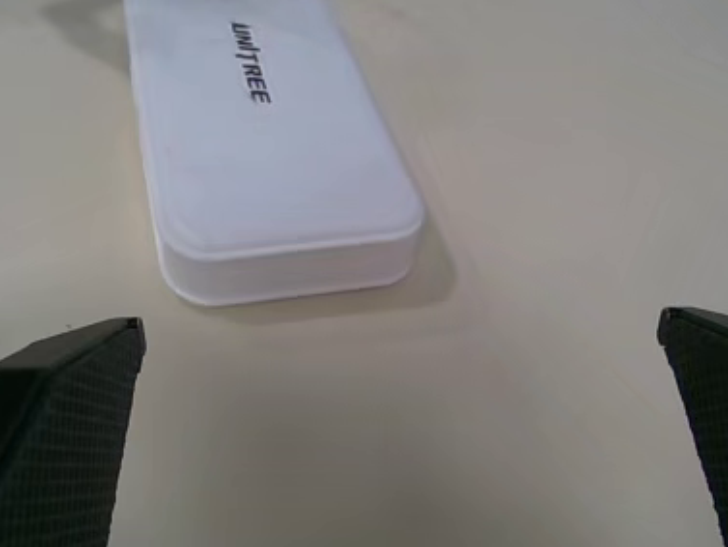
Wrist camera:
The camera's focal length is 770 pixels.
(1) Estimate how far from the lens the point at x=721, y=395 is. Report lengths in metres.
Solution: 0.088 m, roughly.
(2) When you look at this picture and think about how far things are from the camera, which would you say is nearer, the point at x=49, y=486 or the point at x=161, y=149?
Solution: Closer: the point at x=49, y=486
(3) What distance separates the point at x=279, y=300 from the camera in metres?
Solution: Close to 0.218 m.
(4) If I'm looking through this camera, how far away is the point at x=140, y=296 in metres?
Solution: Looks like 0.213 m.
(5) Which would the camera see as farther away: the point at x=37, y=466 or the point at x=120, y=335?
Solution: I think the point at x=120, y=335.
